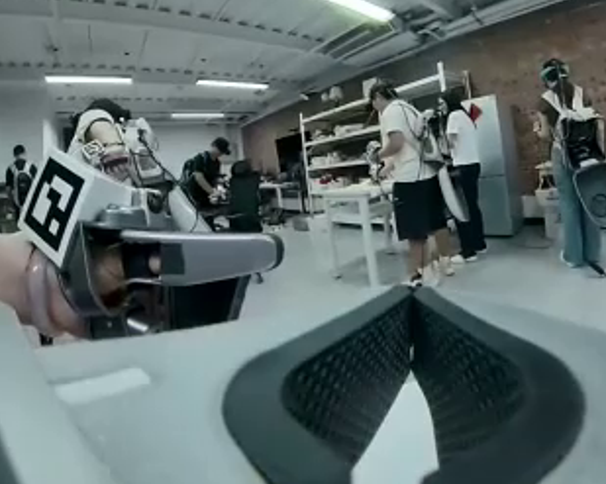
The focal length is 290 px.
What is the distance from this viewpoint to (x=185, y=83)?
16.601 feet

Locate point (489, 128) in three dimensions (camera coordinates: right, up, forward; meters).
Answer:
(1.827, 1.075, 2.415)

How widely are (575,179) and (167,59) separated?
18.436 feet

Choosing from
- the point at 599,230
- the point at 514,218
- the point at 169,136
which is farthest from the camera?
the point at 169,136

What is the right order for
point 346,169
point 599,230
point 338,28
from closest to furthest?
point 599,230
point 338,28
point 346,169

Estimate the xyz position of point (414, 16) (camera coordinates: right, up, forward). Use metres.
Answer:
(1.262, 2.855, 2.884)

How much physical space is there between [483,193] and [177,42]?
452.7cm

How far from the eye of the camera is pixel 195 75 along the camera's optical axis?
16.729ft

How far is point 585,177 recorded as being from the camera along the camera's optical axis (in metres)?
1.359

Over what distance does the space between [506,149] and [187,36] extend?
4.361m

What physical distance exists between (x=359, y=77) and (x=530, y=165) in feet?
10.319

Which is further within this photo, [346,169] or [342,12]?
[346,169]

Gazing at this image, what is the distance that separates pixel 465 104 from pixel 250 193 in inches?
98.32

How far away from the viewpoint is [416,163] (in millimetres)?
1897

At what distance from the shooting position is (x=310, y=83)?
515.8 cm

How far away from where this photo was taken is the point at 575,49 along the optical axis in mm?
1740

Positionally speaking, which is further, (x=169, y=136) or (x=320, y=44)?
(x=169, y=136)

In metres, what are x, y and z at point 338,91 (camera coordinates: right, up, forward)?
(0.450, 2.363, 4.365)

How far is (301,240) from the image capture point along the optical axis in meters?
4.709

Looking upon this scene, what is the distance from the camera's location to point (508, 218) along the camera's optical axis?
8.412 ft

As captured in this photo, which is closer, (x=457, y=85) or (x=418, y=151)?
(x=418, y=151)

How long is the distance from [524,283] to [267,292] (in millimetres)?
2189

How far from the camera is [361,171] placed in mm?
4601
